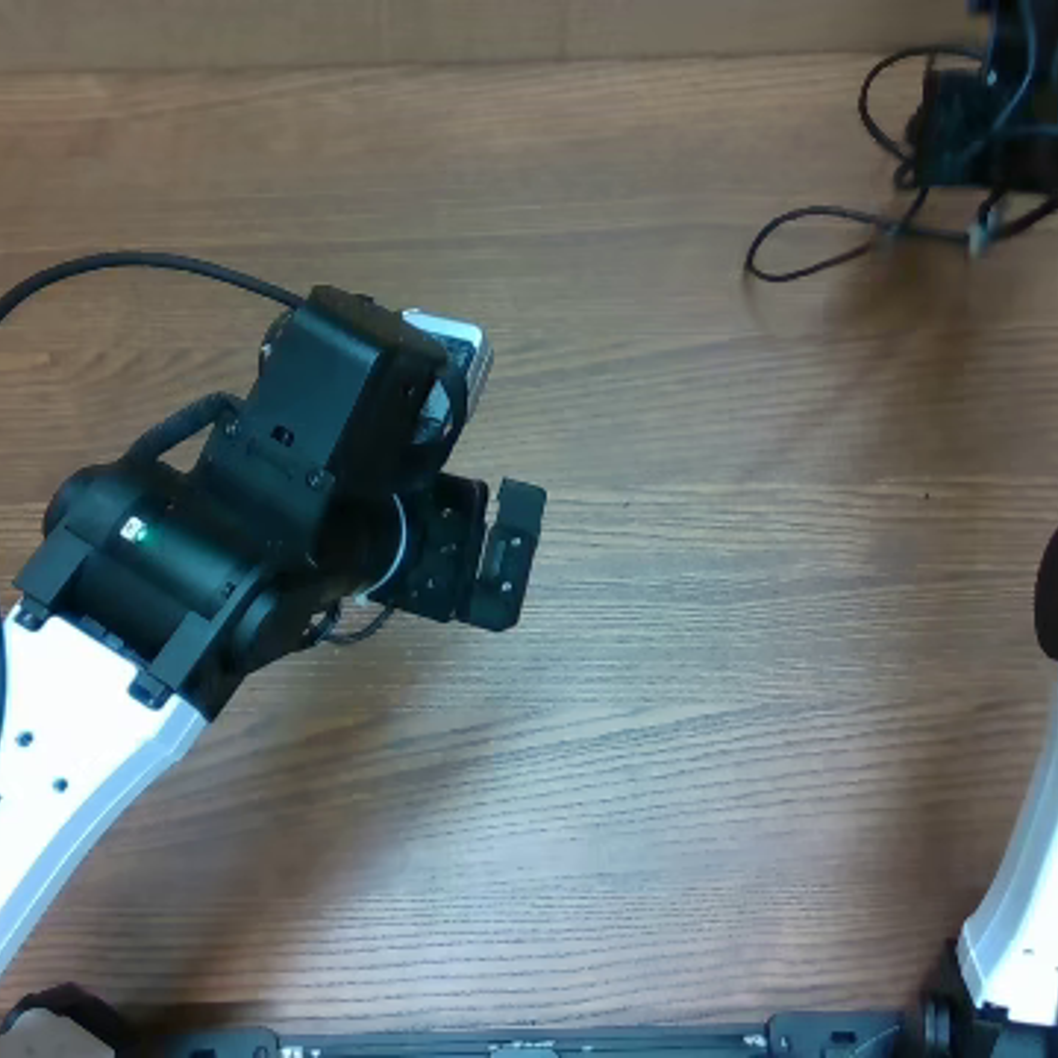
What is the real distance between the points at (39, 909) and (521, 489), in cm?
27.3
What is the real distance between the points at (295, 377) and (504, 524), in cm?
16.3
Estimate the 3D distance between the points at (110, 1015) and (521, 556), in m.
0.342
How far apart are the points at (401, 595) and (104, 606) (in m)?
0.194
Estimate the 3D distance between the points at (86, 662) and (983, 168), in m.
0.648
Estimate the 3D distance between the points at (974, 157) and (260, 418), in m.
0.549
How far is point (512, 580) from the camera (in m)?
0.595
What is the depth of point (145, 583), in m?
0.423
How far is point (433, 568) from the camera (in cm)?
58.7
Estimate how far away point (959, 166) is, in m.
0.824
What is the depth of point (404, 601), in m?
0.594
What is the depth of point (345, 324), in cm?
46.1
